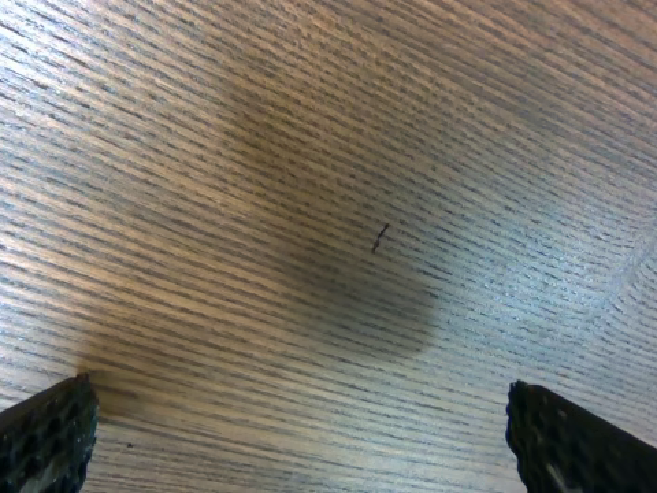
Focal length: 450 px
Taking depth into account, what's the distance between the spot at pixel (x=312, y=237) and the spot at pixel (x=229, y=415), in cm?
Roughly 4.9 cm.

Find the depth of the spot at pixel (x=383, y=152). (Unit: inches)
That's 3.7 in.

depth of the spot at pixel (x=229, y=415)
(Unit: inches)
Approximately 4.2 in.

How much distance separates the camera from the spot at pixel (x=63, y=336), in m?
Roughly 0.091 m from the viewpoint.

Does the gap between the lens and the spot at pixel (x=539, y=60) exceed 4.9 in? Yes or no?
No

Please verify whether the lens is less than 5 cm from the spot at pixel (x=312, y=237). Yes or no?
No

